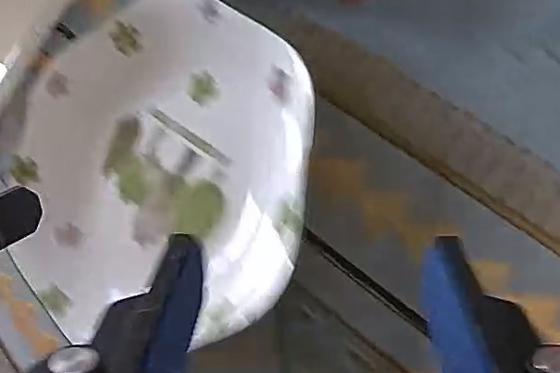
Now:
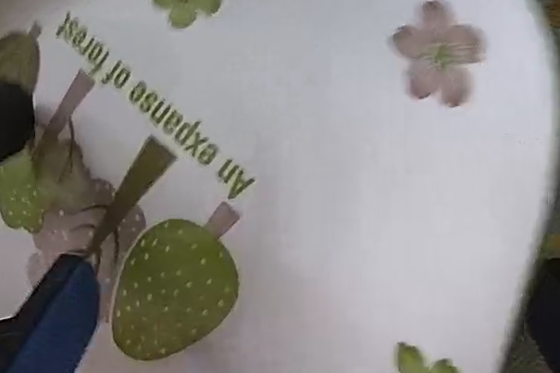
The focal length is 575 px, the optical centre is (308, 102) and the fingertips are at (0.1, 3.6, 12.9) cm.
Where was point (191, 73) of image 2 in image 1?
[206, 122]
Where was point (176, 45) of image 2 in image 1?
[200, 112]
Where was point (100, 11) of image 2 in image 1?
[167, 102]
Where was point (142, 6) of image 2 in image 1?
[184, 98]
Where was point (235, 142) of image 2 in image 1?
[216, 147]
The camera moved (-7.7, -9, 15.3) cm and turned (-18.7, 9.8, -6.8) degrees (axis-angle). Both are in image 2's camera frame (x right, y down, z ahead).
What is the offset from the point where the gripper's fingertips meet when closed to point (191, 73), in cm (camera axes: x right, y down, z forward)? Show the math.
Same point in image 1: (206, 122)
Lens distortion: small
Without the rotation = (206, 122) rotated by (18.7, -9.8, 6.8) degrees = (102, -95)
Shift in y = -95 − 73 = -168 px
Pixels from centre = -95 − 102 = -197 px
Depth = (focal length × move down − pixels from centre × move ahead) ÷ shift = (575 × (-9) − (-197) × 15.3) ÷ (-168) = (-5175 − (-3014.1)) ÷ (-168) = -2160.9 ÷ (-168) = 12.9 cm
Right of the camera = (x − centre x) × depth ÷ focal length = (191 − 308) × 12.9 ÷ 575 = -2.6 cm
Down from the camera = (y − centre y) × depth ÷ focal length = (73 − 102) × 12.9 ÷ 575 = -0.7 cm
From the fingertips = (right, down, depth) − fingertips = (-2.6, -0.7, 12.9) − (0.1, 3.6, 12.9) = (-2.7, -4.3, 0.0) cm
Between the fingers? no
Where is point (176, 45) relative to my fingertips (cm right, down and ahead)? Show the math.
Same point in image 1: (200, 112)
Lens distortion: small
Without the rotation = (200, 112) rotated by (18.7, -9.8, 6.8) degrees = (95, -107)
Shift in y = -107 − 45 = -152 px
Pixels from centre = -107 − 102 = -209 px
Depth = (focal length × move down − pixels from centre × move ahead) ÷ shift = (575 × (-9) − (-209) × 15.3) ÷ (-152) = (-5175 − (-3197.7)) ÷ (-152) = -1977.3 ÷ (-152) = 13.0 cm
Right of the camera = (x − centre x) × depth ÷ focal length = (176 − 308) × 13.0 ÷ 575 = -3.0 cm
Down from the camera = (y − centre y) × depth ÷ focal length = (45 − 102) × 13.0 ÷ 575 = -1.3 cm
From the fingertips = (right, down, depth) − fingertips = (-3.0, -1.3, 13.0) − (0.1, 3.6, 12.9) = (-3.1, -4.9, 0.1) cm
Between the fingers? no
